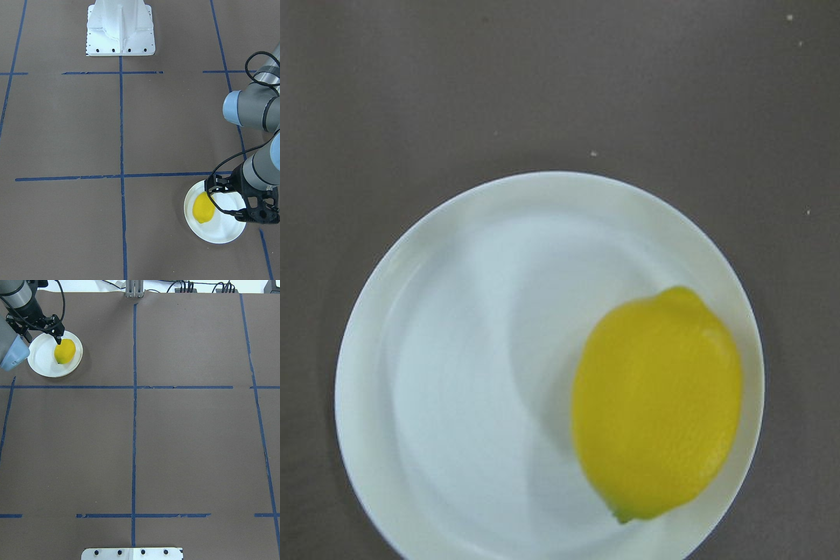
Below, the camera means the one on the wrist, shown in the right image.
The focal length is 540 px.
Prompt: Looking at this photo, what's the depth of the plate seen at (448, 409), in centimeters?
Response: 23.9

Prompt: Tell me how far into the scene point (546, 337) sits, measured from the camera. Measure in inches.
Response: 9.6

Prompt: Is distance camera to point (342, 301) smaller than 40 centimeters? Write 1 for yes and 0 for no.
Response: 1

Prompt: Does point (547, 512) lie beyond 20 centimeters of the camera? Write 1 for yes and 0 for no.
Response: 1

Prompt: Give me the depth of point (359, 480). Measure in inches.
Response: 8.9

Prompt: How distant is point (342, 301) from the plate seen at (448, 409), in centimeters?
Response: 6.8

